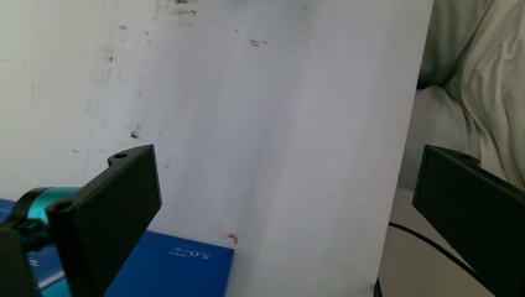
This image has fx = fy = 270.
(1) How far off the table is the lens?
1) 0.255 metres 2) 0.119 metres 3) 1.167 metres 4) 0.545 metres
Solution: 1) 0.255 metres
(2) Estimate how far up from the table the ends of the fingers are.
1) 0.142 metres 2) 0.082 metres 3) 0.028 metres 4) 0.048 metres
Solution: 1) 0.142 metres
